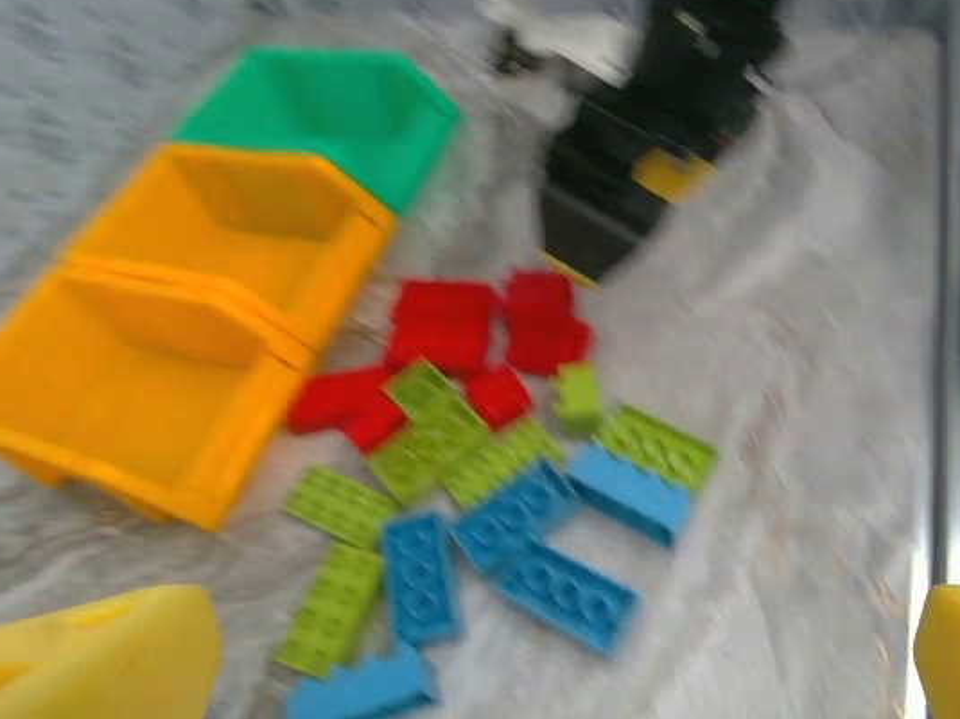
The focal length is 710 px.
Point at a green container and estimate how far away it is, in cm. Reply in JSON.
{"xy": [356, 108], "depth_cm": 57.9}
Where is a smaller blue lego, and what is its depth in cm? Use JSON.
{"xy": [415, 540], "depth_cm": 36.8}
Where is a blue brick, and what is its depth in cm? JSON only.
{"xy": [332, 709], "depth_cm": 31.3}
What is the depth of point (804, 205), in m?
0.49
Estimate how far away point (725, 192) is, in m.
0.51
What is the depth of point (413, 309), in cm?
46.1
